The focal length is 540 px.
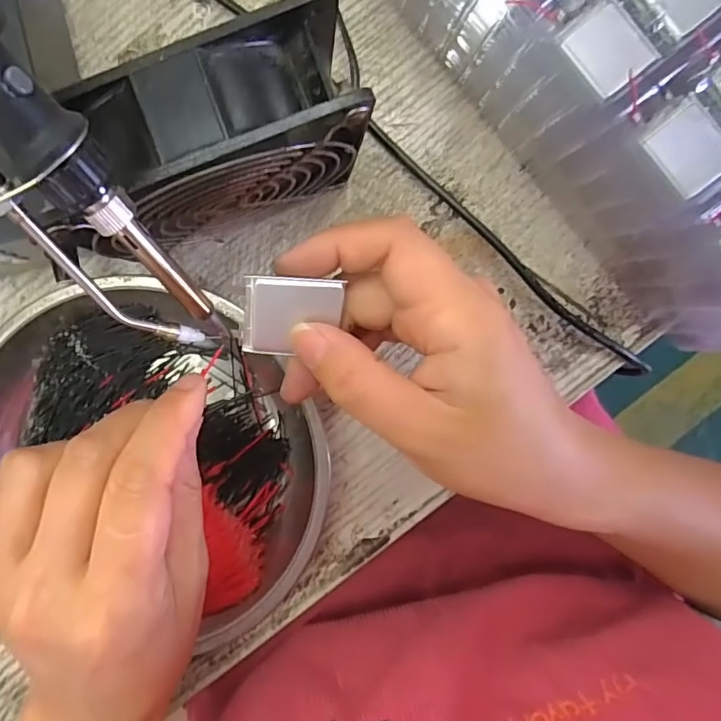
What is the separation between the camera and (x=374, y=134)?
0.940 feet

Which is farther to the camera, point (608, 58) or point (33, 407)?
point (33, 407)

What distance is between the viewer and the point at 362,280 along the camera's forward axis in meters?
0.191

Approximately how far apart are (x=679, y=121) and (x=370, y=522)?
9.40 inches

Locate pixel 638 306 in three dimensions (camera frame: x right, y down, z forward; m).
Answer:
(0.142, -0.030, 0.315)

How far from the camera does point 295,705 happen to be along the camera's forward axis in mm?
260

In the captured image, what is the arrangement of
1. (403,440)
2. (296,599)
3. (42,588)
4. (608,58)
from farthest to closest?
(296,599)
(608,58)
(403,440)
(42,588)

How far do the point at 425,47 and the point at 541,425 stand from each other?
20.9 cm

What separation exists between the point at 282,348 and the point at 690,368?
957 millimetres

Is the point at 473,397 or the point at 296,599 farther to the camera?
the point at 296,599

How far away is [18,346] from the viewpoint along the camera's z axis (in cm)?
25.6

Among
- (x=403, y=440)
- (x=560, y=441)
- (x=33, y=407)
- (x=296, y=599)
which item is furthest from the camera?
(x=296, y=599)

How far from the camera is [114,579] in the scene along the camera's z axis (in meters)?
0.149

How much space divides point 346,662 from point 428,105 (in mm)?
285

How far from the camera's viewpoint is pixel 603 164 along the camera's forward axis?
26.9 cm

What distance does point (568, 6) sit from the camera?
237mm

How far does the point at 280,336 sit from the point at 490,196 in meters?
0.165

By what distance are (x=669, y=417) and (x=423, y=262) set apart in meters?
0.970

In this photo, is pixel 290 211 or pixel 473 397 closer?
pixel 473 397

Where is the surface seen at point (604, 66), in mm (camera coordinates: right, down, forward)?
(100, -125, 241)

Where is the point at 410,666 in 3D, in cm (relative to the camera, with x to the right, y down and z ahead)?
(1.8, 13.6, 26.1)

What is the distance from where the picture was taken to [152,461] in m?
0.157

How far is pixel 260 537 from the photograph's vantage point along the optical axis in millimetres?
293
